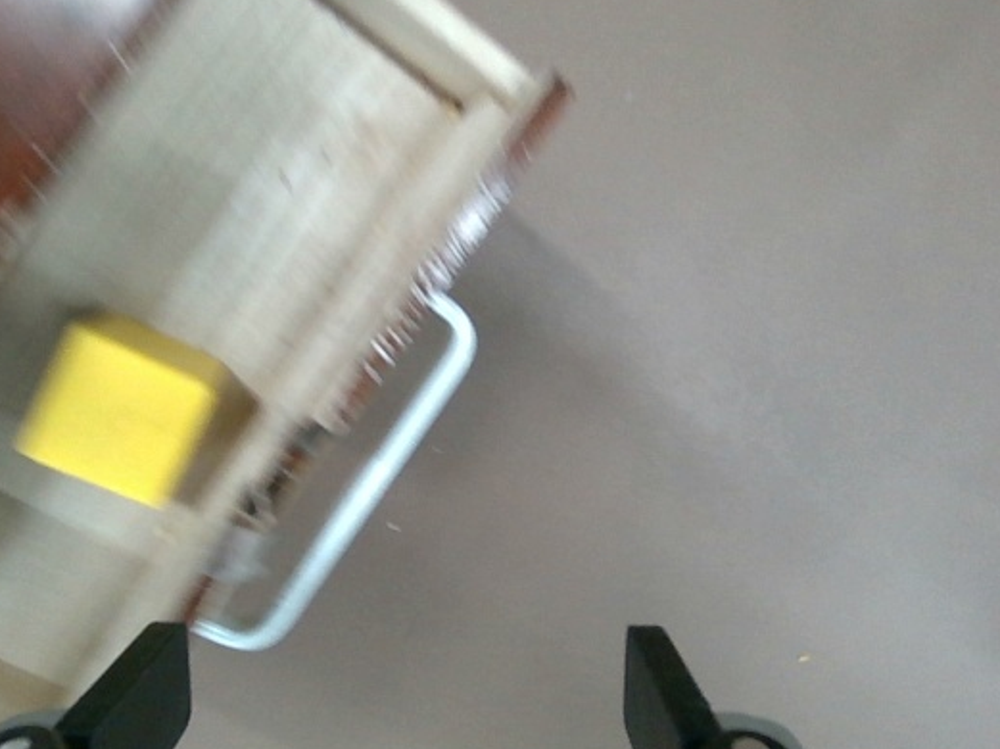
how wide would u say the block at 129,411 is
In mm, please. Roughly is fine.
55 millimeters
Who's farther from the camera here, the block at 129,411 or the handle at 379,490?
the handle
